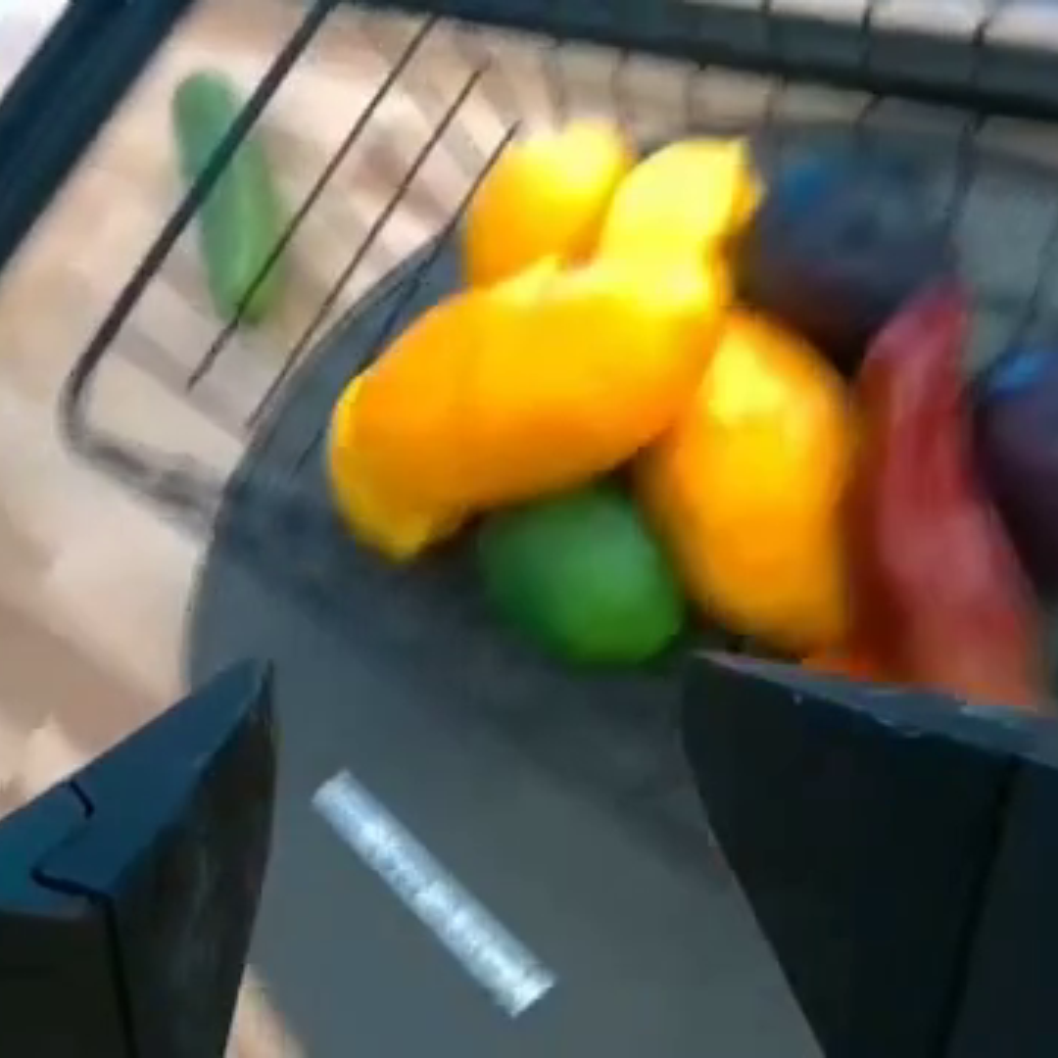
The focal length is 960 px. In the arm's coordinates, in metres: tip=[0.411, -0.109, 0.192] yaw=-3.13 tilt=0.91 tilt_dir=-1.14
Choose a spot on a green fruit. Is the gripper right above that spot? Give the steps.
Green fruit: at (580, 574)
Where the gripper would land: (766, 866)
Gap right in the image ~ -0.031 m
Gap up in the image ~ 0.075 m
Image right, in the arm's axes = (cos(yaw), sin(yaw)) = (cos(-3.13), sin(-3.13)) = (-1.000, -0.012)
Image up, in the arm's axes = (-sin(yaw), cos(yaw)) = (0.012, -1.000)
Move = gap right * image right + gap up * image up = -0.031 * (-1.000, -0.012) + 0.075 * (0.012, -1.000) = (0.032, -0.075) m
Target = tip + move = (0.411, -0.109) + (0.032, -0.075) = (0.443, -0.184) m
Distance to move = sqrt(0.032**2 + (-0.075)**2) = 0.082 m
Lined up (within 0.02 m)? 0.082 >= 0.02, so no
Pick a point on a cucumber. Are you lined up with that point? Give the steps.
Cucumber: at (221, 192)
Where the gripper would land: (766, 866)
Gap right in the image ~ -0.184 m
Gap up in the image ~ 0.295 m
Image right, in the arm's axes = (cos(yaw), sin(yaw)) = (cos(-3.13), sin(-3.13)) = (-1.000, -0.012)
Image up, in the arm's axes = (-sin(yaw), cos(yaw)) = (0.012, -1.000)
Move = gap right * image right + gap up * image up = -0.184 * (-1.000, -0.012) + 0.295 * (0.012, -1.000) = (0.188, -0.293) m
Target = tip + move = (0.411, -0.109) + (0.188, -0.293) = (0.599, -0.402) m
Distance to move = sqrt(0.188**2 + (-0.293)**2) = 0.348 m
Lined up (within 0.02 m)? 0.348 >= 0.02, so no
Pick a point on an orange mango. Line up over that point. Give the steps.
Orange mango: at (542, 398)
Where the gripper would land: (766, 866)
Gap right in the image ~ -0.029 m
Gap up in the image ~ 0.114 m
Image right, in the arm's axes = (cos(yaw), sin(yaw)) = (cos(-3.13), sin(-3.13)) = (-1.000, -0.012)
Image up, in the arm's axes = (-sin(yaw), cos(yaw)) = (0.012, -1.000)
Move = gap right * image right + gap up * image up = -0.029 * (-1.000, -0.012) + 0.114 * (0.012, -1.000) = (0.030, -0.114) m
Target = tip + move = (0.411, -0.109) + (0.030, -0.114) = (0.441, -0.223) m
Distance to move = sqrt(0.030**2 + (-0.114)**2) = 0.118 m
Lined up before the move (within 0.02 m)? 0.118 >= 0.02, so no
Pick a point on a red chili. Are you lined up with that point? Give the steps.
Red chili: at (924, 504)
Where the gripper would land: (766, 866)
Gap right in the image ~ 0.057 m
Gap up in the image ~ 0.073 m
Image right, in the arm's axes = (cos(yaw), sin(yaw)) = (cos(-3.13), sin(-3.13)) = (-1.000, -0.012)
Image up, in the arm's axes = (-sin(yaw), cos(yaw)) = (0.012, -1.000)
Move = gap right * image right + gap up * image up = 0.057 * (-1.000, -0.012) + 0.073 * (0.012, -1.000) = (-0.056, -0.074) m
Target = tip + move = (0.411, -0.109) + (-0.056, -0.074) = (0.355, -0.183) m
Distance to move = sqrt((-0.056)**2 + (-0.074)**2) = 0.093 m
Lined up (within 0.02 m)? 0.093 >= 0.02, so no
